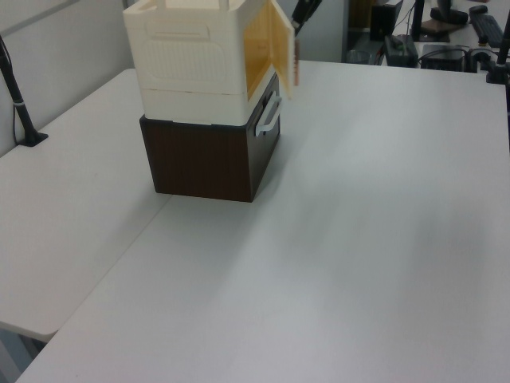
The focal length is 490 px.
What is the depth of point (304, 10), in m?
0.985
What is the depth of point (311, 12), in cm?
101.6
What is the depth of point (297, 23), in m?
1.034
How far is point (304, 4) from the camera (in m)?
0.974
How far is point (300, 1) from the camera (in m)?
0.972
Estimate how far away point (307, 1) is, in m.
0.968
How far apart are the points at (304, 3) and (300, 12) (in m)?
0.025
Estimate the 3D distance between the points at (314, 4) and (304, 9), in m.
0.034
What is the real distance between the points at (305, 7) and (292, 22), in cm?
6.4
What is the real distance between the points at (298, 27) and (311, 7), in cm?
5.0
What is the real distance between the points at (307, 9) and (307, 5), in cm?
0.9
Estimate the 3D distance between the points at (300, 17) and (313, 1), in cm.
4.0
